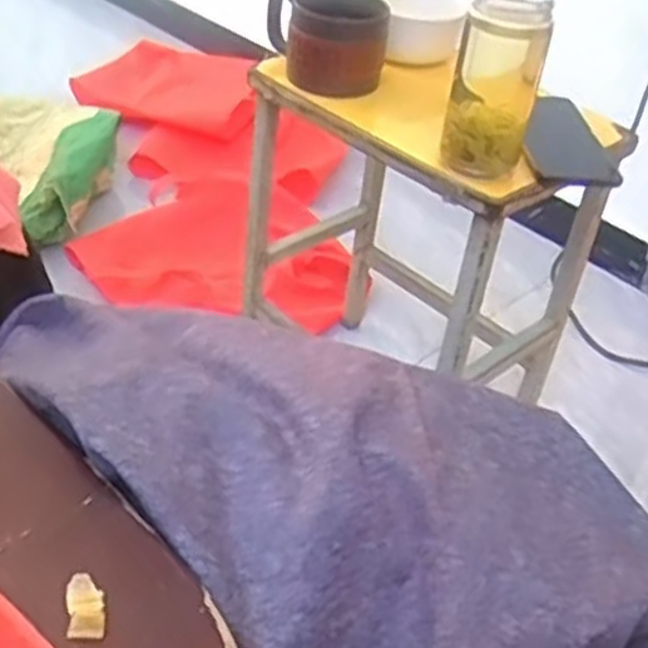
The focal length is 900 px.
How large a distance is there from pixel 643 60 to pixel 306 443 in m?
1.150

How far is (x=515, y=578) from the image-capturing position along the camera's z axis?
0.498m

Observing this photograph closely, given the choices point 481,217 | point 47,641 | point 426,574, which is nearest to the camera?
point 47,641

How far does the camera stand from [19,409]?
505 millimetres

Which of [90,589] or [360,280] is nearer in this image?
[90,589]

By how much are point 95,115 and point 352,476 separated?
1125mm

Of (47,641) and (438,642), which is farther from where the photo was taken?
(438,642)

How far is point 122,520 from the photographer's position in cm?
45.1

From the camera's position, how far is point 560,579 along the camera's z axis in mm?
513

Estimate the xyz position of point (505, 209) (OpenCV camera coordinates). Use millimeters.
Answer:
(153, -96, 761)

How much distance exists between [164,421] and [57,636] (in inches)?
5.18

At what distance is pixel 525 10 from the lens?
2.236ft

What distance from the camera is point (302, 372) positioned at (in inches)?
21.95

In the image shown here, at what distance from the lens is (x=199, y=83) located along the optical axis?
1783 mm

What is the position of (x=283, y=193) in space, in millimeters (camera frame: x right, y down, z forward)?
(-64, -207, 1418)

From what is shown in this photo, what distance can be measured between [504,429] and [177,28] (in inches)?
63.15

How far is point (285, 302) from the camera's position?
4.198 feet

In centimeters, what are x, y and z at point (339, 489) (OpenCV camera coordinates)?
(0.8, 8.9, 48.8)

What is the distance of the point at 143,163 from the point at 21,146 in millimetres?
212

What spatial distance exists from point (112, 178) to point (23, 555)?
115.0cm

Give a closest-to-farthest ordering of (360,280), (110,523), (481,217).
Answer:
(110,523) → (481,217) → (360,280)

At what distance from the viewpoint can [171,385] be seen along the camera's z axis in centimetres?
51.9
